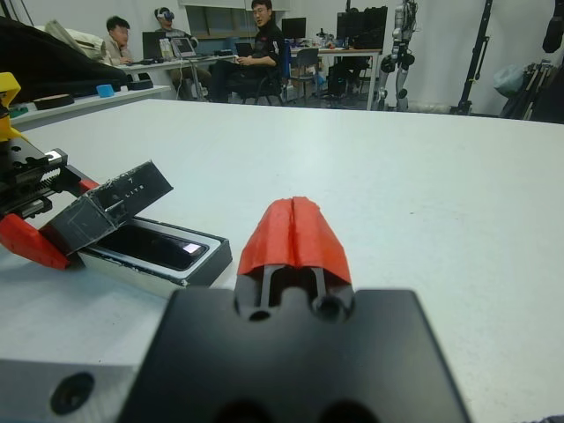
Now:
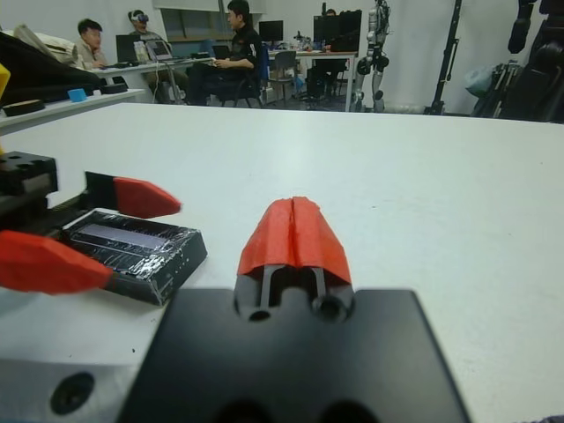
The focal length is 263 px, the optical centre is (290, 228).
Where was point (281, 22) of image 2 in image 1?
[304, 19]
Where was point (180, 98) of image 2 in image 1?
[202, 95]
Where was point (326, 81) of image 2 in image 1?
[348, 79]
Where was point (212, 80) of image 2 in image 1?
[234, 78]
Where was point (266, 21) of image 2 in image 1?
[289, 18]
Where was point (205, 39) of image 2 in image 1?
[229, 36]
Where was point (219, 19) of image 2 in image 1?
[243, 17]
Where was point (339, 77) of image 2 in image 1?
[362, 74]
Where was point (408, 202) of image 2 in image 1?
[445, 206]
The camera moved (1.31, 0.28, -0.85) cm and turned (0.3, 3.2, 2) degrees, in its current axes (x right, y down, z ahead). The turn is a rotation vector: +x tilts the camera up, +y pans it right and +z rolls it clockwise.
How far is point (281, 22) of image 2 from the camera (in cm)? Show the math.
Match in image 1: (304, 19)
Lens distortion: small
Without the rotation = (304, 19) rotated by (-0.3, -3.2, -2) degrees = (282, 21)
Parallax in x = 282 - 281 = 1 px, too small to triangulate
Depth by eye ≈ 315.6 cm
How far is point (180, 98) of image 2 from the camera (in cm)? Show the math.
Match in image 1: (202, 95)
Lens distortion: small
Without the rotation = (202, 95) rotated by (-0.3, -3.2, -2) degrees = (181, 97)
Parallax in x = 181 - 180 = 1 px, too small to triangulate
Depth by eye ≈ 263.3 cm
